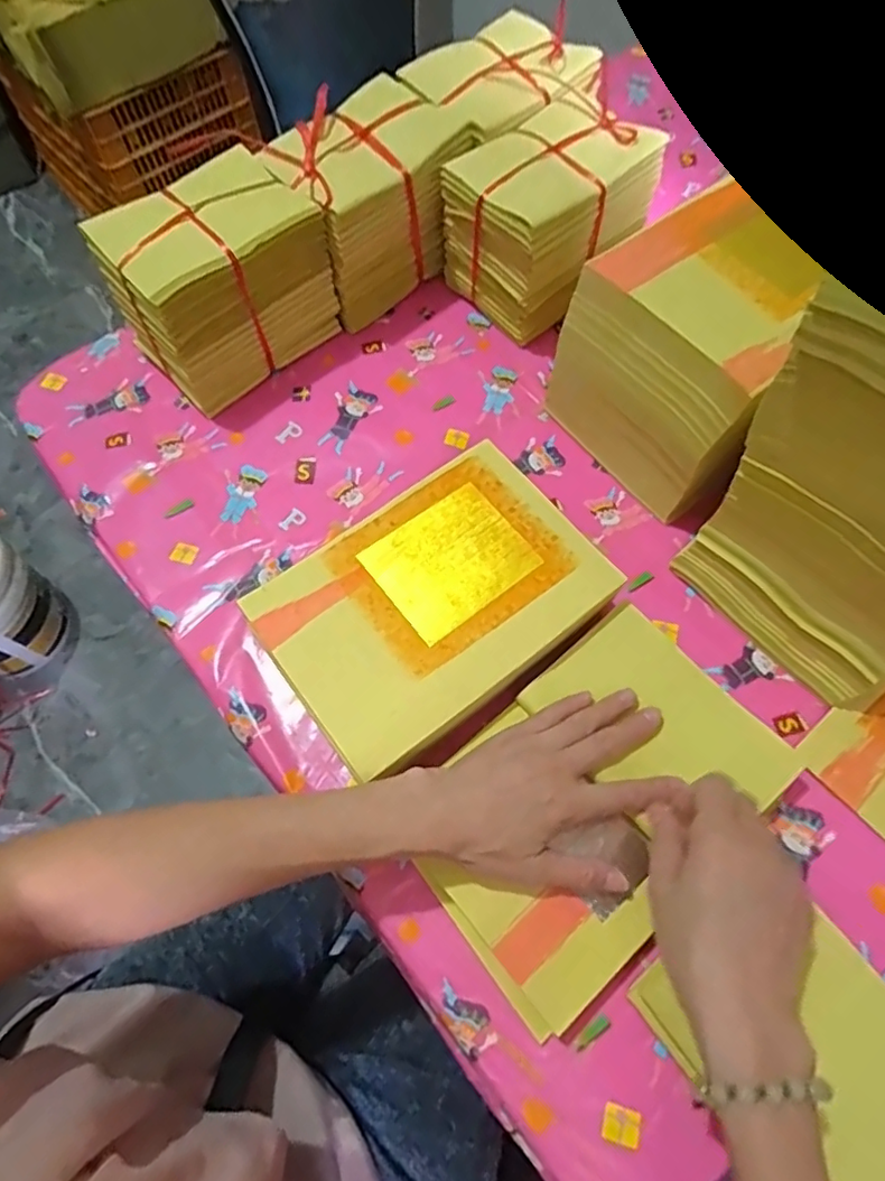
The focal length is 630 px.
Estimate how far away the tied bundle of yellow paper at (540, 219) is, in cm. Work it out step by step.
Edge pixels: (662, 131), (494, 324)
True size: about 24.4 cm
Size in the image = sqrt((662 - 494)^2 + (324 - 131)^2) = 256 px
Depth = focal length * true size / size in the image = 630 * 24.4 / 256 = 60.0 cm
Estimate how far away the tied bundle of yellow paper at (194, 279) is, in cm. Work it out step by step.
Edge pixels: (182, 177), (277, 370)
True size: about 19.8 cm
Size in the image = sqrt((277 - 182)^2 + (370 - 177)^2) = 215 px
Depth = focal length * true size / size in the image = 630 * 19.8 / 215 = 58.0 cm
